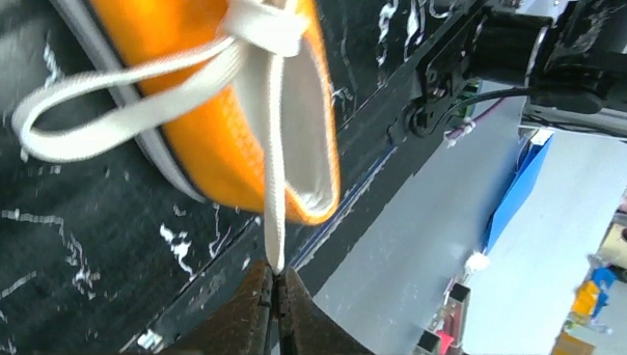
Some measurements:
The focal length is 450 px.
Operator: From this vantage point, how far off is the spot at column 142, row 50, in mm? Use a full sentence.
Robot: In camera coordinates, the spot at column 142, row 50 has a depth of 138 mm.
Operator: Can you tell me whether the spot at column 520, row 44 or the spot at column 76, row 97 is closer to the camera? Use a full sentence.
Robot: Out of the spot at column 520, row 44 and the spot at column 76, row 97, closest to the camera is the spot at column 76, row 97.
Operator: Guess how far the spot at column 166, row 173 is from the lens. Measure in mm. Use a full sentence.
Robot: The distance from the camera to the spot at column 166, row 173 is 184 mm.
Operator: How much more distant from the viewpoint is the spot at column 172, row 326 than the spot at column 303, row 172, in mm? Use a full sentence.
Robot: The additional distance from the camera to the spot at column 172, row 326, beyond the spot at column 303, row 172, is 51 mm.
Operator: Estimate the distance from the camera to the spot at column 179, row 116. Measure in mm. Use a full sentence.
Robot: The camera is separated from the spot at column 179, row 116 by 155 mm.
